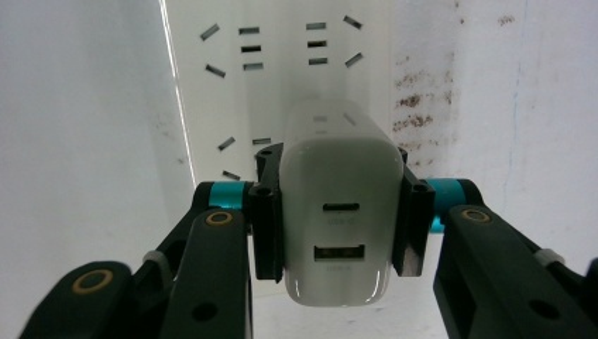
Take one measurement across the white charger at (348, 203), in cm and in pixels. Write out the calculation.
True size ≈ 3.1 cm
Endpoints: (282, 203), (398, 203)
Size in the image = 398 - 282 = 116 px
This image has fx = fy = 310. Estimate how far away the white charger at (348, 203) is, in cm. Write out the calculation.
Depth = focal length × true size / size in the image = 310 × 3.1 / 116 = 8.3 cm
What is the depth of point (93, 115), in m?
0.141
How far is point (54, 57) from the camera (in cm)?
13.3
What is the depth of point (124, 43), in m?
0.134
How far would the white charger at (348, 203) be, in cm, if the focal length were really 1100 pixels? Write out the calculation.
Depth = focal length × true size / size in the image = 1100 × 3.1 / 116 = 29.4 cm
